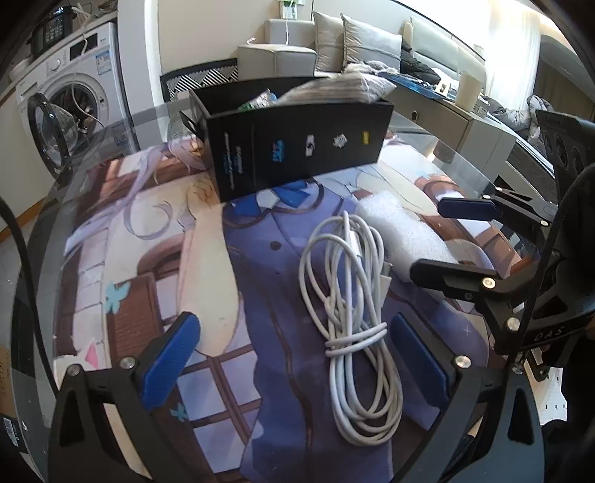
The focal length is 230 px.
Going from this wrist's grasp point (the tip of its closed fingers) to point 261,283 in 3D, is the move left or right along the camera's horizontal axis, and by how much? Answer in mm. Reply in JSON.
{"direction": "left", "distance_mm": 21}

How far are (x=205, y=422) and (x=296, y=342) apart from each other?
67 millimetres

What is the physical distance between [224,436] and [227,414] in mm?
13

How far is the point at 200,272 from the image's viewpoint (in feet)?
0.449

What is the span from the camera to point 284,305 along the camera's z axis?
12.8 cm

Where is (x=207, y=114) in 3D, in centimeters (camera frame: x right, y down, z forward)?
(-5.8, -8.7, 12.3)

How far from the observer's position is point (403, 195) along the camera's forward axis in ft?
0.666

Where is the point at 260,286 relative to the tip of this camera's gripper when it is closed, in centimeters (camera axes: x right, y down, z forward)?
(-2.1, -1.1, 0.5)

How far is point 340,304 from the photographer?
0.385 ft

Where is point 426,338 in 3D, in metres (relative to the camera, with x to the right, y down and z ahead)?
(0.054, 0.038, 0.077)

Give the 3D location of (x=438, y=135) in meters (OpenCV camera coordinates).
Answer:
(0.486, -0.382, 0.599)

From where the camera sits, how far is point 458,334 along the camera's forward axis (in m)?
0.118

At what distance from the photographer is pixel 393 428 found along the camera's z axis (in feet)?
0.264

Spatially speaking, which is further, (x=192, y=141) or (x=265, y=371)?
(x=192, y=141)

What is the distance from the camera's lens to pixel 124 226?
0.509ft

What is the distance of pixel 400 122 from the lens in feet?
1.184

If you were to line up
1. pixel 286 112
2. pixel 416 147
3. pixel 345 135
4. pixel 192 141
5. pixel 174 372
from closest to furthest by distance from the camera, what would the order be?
pixel 174 372 → pixel 286 112 → pixel 345 135 → pixel 192 141 → pixel 416 147

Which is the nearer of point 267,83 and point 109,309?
point 109,309

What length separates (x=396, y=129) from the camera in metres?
0.330

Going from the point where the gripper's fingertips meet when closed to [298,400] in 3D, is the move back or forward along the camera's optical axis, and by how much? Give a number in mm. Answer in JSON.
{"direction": "back", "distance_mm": 35}

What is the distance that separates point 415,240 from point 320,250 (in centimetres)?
6.5

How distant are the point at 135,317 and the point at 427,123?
2.926 feet

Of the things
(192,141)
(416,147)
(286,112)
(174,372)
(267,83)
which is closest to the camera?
(174,372)

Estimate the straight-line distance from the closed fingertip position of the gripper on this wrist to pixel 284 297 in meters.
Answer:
0.008

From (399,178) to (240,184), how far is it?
0.164 metres

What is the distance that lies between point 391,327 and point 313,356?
0.044 m
